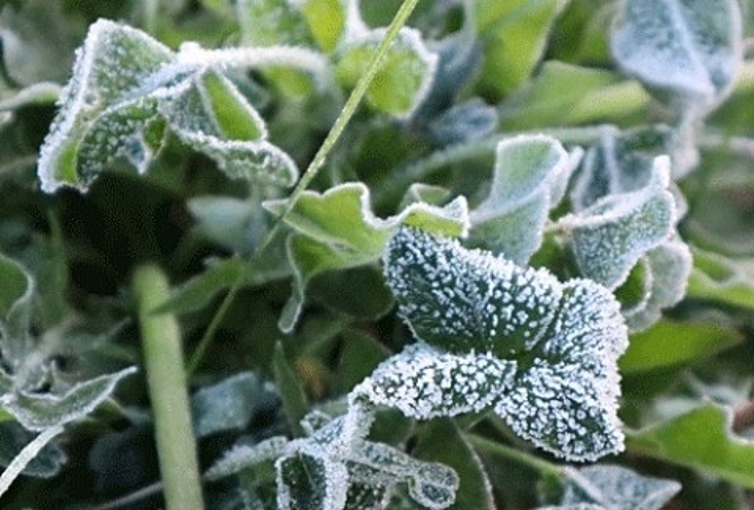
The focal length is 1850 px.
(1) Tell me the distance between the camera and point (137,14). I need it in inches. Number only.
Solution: 14.3
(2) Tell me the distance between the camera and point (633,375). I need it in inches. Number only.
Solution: 13.9
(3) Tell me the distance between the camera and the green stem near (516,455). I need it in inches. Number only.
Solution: 13.2
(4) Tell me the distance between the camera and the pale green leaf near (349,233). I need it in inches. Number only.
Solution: 12.5
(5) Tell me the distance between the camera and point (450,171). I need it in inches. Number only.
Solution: 14.2
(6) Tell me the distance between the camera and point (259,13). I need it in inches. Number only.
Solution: 13.3
